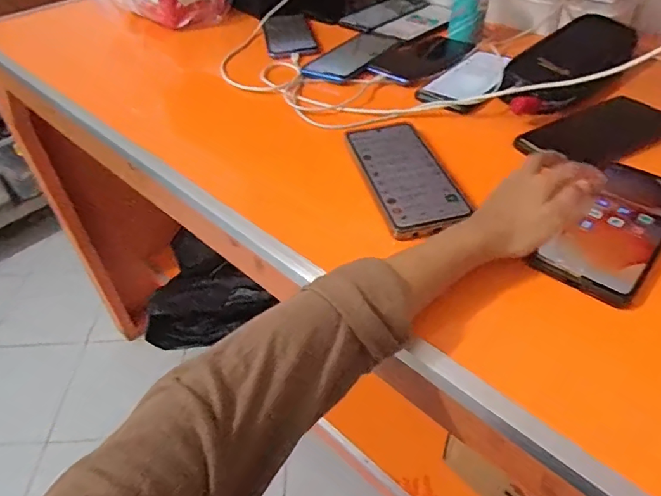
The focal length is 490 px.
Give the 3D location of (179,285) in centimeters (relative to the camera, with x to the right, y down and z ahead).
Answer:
(-38.0, 9.4, 122.9)

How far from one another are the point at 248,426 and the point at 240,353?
0.04 metres

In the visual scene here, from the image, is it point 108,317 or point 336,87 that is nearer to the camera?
point 336,87

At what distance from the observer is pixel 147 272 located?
4.386 ft

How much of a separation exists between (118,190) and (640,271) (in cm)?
112.5

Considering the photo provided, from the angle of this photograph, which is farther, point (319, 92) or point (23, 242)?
point (23, 242)

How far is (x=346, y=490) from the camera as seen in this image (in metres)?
1.08

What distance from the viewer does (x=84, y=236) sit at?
123.8 centimetres

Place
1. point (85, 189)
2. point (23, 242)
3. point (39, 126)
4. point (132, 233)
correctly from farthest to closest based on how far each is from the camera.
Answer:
point (23, 242), point (132, 233), point (85, 189), point (39, 126)

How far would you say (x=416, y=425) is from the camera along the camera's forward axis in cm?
103.9

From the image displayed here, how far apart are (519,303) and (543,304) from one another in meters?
0.02

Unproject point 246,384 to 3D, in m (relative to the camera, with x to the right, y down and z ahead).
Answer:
(-0.047, 0.077, 0.276)

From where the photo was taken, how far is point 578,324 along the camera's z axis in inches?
14.01

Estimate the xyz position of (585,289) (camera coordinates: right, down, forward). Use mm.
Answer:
(192, 32, 369)

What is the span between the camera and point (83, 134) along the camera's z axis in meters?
0.74

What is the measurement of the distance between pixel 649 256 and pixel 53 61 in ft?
3.25

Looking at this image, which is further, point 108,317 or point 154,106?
point 108,317

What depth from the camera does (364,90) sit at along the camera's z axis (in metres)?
0.63

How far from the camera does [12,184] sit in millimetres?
1657

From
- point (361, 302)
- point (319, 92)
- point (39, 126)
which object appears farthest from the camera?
point (39, 126)

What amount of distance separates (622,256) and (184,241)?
1182mm

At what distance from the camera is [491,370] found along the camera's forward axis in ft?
1.10

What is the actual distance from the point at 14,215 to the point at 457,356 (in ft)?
5.96
